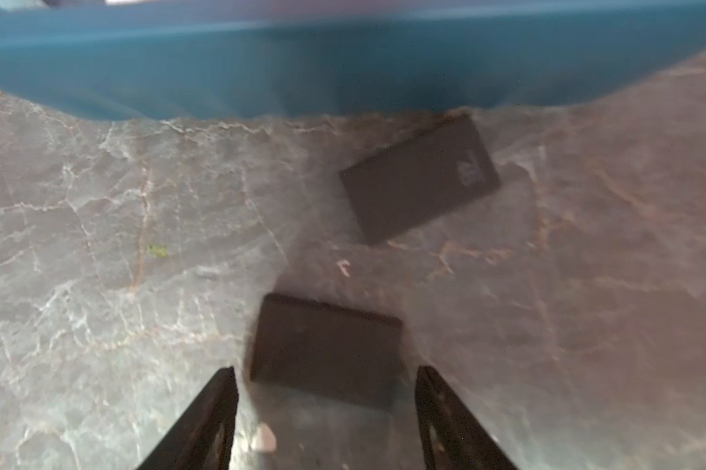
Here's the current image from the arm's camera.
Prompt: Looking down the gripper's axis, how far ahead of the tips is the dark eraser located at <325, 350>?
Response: 0.7 cm.

